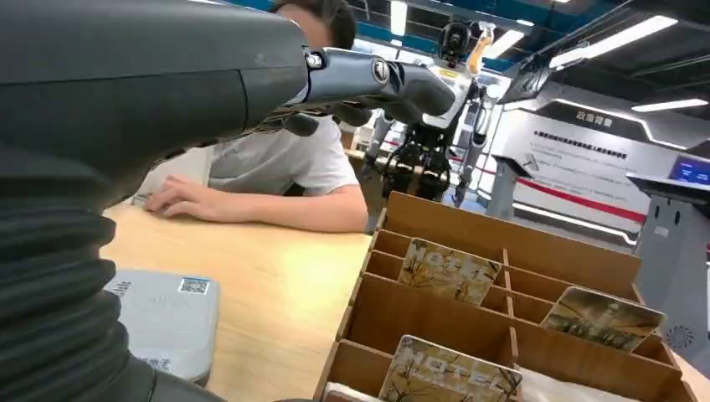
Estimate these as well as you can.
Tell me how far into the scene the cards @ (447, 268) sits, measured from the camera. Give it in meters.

0.202 m

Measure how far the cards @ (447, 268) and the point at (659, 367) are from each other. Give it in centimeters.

12.2 cm

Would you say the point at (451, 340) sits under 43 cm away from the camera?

Yes

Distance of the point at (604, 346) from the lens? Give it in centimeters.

19.7 cm

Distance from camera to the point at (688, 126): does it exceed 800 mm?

Yes

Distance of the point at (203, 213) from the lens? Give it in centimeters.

47.7 cm

